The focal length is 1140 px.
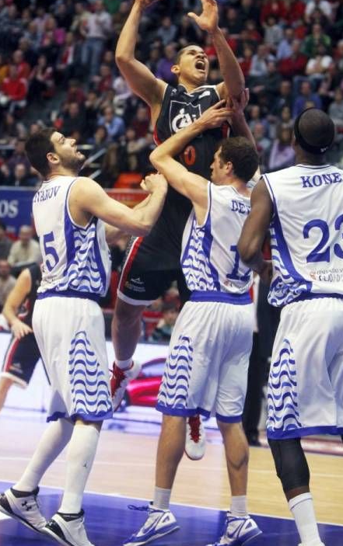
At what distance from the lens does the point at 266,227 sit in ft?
17.7

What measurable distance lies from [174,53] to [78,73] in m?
2.71

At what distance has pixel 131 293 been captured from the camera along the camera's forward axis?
6806 mm

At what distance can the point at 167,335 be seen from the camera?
43.3 ft

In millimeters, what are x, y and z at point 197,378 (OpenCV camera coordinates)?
(143, 572, 6177)

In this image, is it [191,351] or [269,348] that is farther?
[269,348]

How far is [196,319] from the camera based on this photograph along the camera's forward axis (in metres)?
6.21

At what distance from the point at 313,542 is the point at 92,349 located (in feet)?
5.27

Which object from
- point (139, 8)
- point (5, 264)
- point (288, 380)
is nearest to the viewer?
point (288, 380)

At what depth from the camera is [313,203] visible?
17.6ft

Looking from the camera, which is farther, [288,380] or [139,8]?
[139,8]

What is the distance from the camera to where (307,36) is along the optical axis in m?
17.6

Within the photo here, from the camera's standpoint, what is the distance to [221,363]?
6.30m

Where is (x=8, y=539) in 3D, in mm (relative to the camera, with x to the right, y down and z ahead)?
(-898, 1473, 6350)

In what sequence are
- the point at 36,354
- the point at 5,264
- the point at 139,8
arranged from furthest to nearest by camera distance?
the point at 5,264 > the point at 36,354 > the point at 139,8

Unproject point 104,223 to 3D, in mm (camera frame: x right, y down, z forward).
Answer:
(-372, -277, 6330)

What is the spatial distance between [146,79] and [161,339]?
6.80 m

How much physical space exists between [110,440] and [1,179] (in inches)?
307

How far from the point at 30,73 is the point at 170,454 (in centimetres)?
1598

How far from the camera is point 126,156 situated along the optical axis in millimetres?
16827

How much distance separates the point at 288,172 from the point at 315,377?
99cm

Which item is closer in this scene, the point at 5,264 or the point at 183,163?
the point at 183,163

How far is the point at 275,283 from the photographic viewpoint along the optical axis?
18.0 feet
